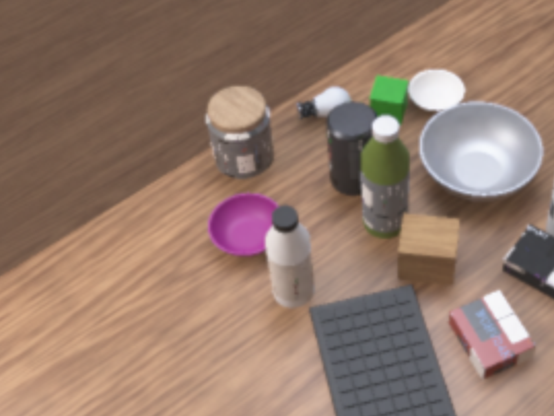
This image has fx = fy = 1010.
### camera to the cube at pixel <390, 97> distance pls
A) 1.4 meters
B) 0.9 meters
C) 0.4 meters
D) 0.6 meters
A

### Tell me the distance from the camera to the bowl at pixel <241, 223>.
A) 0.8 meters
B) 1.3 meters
B

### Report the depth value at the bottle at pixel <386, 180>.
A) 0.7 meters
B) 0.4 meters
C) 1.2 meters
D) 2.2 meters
C

